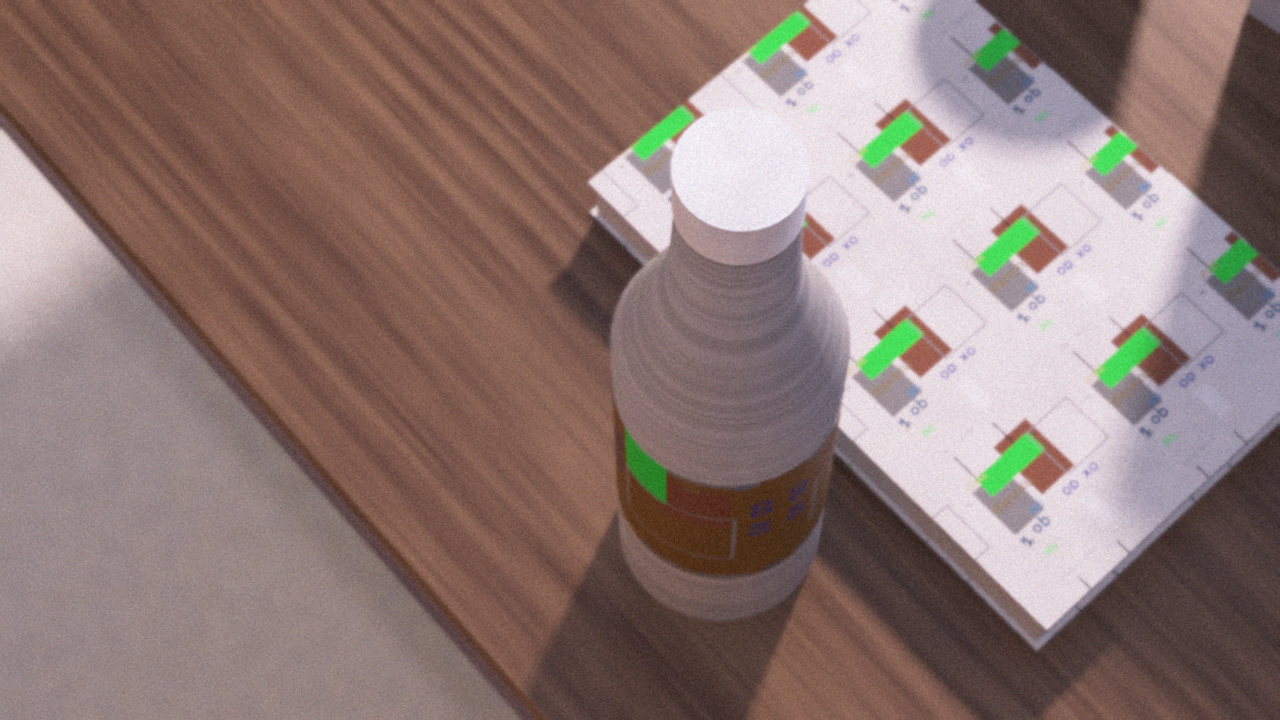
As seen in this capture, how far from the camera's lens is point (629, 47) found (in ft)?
2.695

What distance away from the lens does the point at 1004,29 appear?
798 millimetres

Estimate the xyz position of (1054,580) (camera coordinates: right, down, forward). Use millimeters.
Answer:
(119, 63, 726)

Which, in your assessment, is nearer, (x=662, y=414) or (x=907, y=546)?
(x=662, y=414)

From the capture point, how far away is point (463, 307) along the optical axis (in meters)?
0.786

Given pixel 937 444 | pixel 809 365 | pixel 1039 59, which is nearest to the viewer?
pixel 809 365

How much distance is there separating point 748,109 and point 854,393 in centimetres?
21.4

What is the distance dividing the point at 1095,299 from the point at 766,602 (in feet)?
0.446

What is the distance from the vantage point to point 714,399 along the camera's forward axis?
1.983 feet

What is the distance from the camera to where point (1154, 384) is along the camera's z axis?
0.750 m

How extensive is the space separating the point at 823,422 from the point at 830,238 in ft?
0.496

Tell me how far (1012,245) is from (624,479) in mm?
159

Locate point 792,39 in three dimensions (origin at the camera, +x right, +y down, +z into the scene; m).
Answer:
(0.048, -0.101, 0.797)

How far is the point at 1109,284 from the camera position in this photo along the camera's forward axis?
76.3cm

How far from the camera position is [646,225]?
2.533 feet

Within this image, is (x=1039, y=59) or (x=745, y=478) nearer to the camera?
(x=745, y=478)

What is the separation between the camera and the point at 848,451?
2.490 feet

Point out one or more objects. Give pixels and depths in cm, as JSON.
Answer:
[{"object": "bottle", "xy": [728, 378], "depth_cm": 59.8}]
